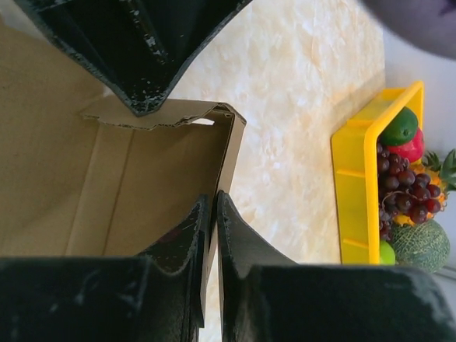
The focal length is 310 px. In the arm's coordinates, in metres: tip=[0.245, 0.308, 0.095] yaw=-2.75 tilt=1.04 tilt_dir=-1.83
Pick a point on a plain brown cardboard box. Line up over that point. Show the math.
Plain brown cardboard box: pixel (78, 176)
Where the gripper would land: (174, 189)
Offset right in the image ≈ -0.033 m
Offset up in the image ≈ 0.005 m
Image right, in the arm's axes = (cos(yaw), sin(yaw)) = (cos(-2.75), sin(-2.75)) = (-0.924, -0.382)
Image up, in the arm's axes = (-sin(yaw), cos(yaw)) = (0.382, -0.924)
Move = offset right × image right + offset up × image up = -0.033 × (-0.924, -0.382) + 0.005 × (0.382, -0.924) = (0.032, 0.008) m
Goal = tip + move = (0.245, 0.308) + (0.032, 0.008) = (0.277, 0.316) m
Length of the move = √(0.032² + 0.008²) = 0.033 m
Lined up to begin with (within 0.02 m)? 0.033 ≥ 0.02, so no
